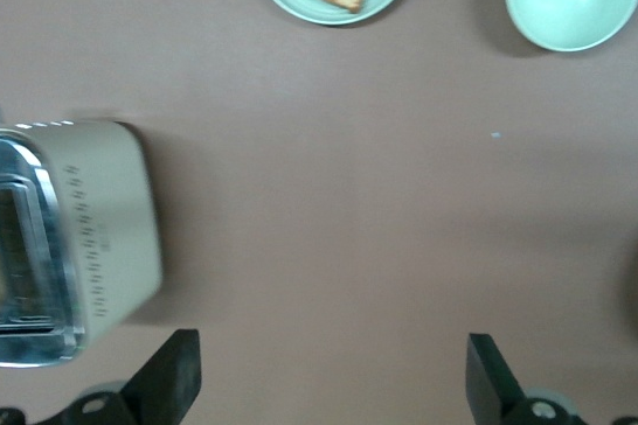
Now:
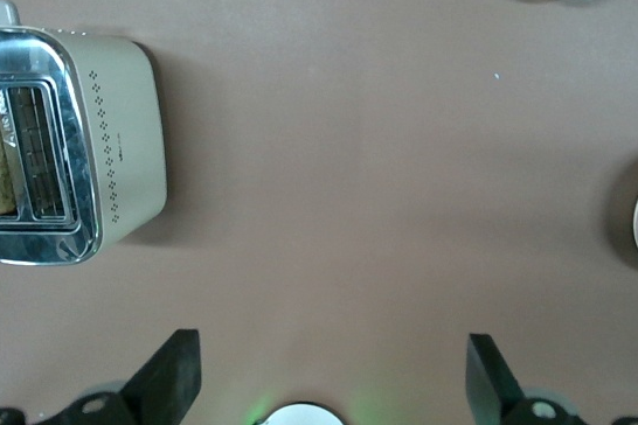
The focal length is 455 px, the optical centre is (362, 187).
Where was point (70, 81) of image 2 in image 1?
[47, 178]
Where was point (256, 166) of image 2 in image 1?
[251, 240]
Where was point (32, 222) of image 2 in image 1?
[14, 324]
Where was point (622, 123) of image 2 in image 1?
[636, 176]
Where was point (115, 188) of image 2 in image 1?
[100, 281]
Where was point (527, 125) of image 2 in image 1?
[533, 184]
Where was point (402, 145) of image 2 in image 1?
[401, 212]
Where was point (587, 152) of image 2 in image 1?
[600, 209]
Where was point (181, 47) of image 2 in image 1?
[169, 124]
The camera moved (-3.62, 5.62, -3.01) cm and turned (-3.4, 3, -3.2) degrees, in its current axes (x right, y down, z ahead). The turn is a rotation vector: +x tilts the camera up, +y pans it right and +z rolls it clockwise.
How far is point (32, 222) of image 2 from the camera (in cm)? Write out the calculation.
Match in image 1: (14, 324)
Lens distortion: small
Without the rotation = (14, 324) rotated by (3.4, -3, 3.2) degrees = (-26, 280)
Shift in x = -26 − 32 = -58 px
Pixels from centre = -26 − 362 = -388 px
Depth = (focal length × move right − pixels from centre × move ahead) / shift = (455 × (-3.62) − (-388) × (-3.01)) / (-58) = (-1647.1 − 1167.88) / (-58) = -2814.98 / (-58) = 48.5 cm
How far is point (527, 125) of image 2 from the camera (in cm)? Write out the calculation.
Match in image 1: (533, 184)
Lens distortion: small
Without the rotation = (533, 184) rotated by (3.4, -3, 3.2) degrees = (507, 166)
Shift in y = 166 − 125 = 41 px
Pixels from centre = 166 − 187 = -21 px
Depth = (focal length × move down − pixels from centre × move ahead) / shift = (455 × 5.62 − (-21) × (-3.01)) / 41 = (2557.1 − 63.21) / 41 = 2493.89 / 41 = 60.8 cm
